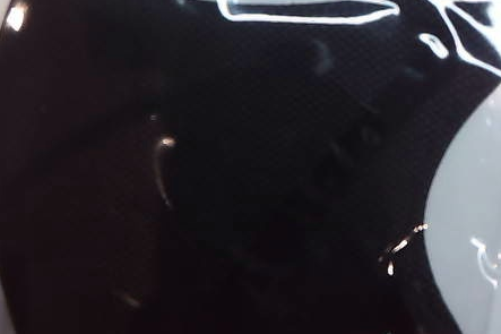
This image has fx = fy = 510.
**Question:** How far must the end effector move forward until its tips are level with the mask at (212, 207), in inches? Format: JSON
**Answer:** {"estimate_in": 0.5}

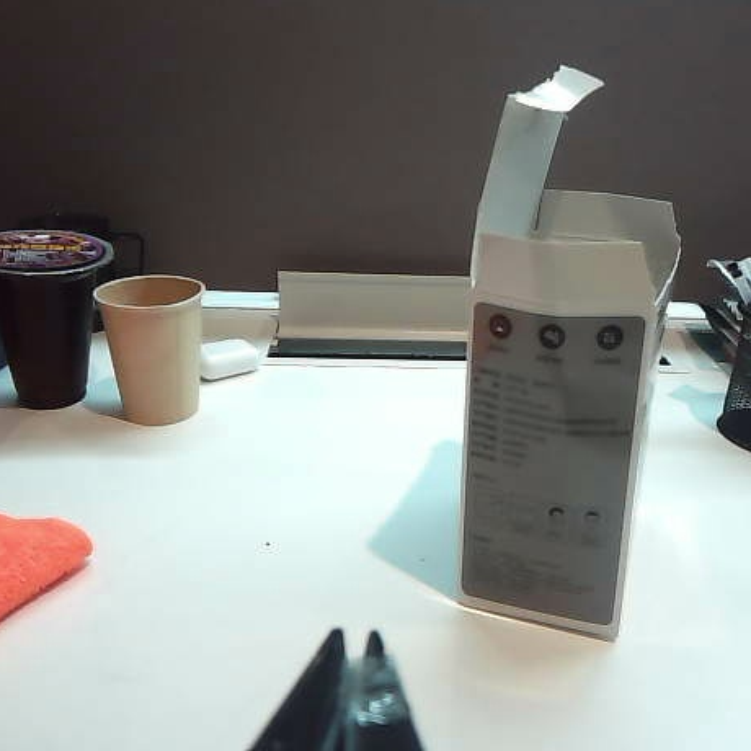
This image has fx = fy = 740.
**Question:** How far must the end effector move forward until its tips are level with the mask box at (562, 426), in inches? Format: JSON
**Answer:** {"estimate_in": 7.9}

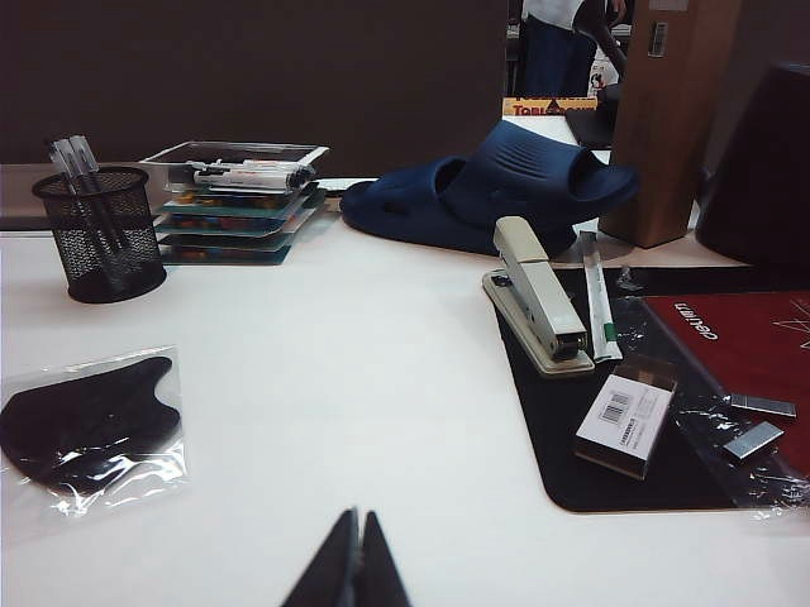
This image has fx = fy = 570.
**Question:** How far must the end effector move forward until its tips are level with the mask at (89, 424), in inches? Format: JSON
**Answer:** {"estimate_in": 7.9}

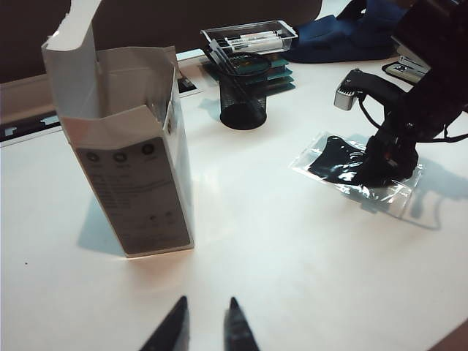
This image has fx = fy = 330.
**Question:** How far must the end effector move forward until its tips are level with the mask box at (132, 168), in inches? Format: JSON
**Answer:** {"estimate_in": 7.6}

